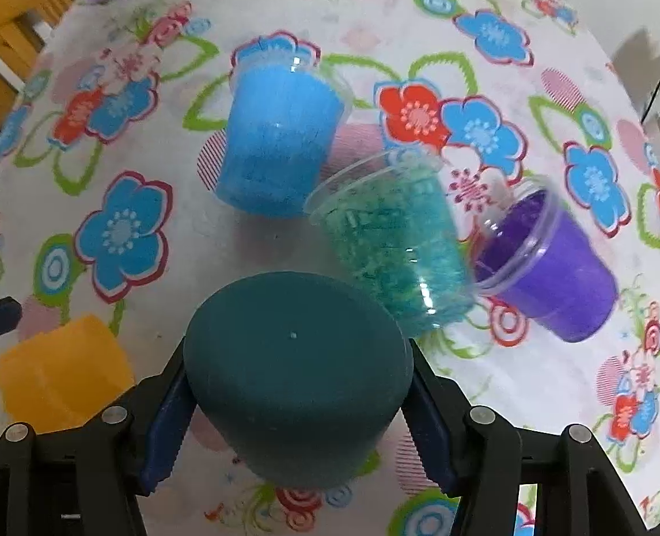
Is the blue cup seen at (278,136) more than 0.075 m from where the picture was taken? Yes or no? yes
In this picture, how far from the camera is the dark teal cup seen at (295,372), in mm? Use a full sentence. In this image, the depth of the dark teal cup seen at (295,372) is roughly 82 mm.
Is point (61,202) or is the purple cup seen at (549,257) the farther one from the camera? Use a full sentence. Comparing point (61,202) with the purple cup seen at (549,257), the object at greater depth is point (61,202).
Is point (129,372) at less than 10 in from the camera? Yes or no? yes
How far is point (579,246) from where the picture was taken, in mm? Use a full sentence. Seen from the camera, point (579,246) lies at a depth of 149 mm.
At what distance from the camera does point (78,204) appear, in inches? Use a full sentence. Point (78,204) is at a depth of 8.8 in.
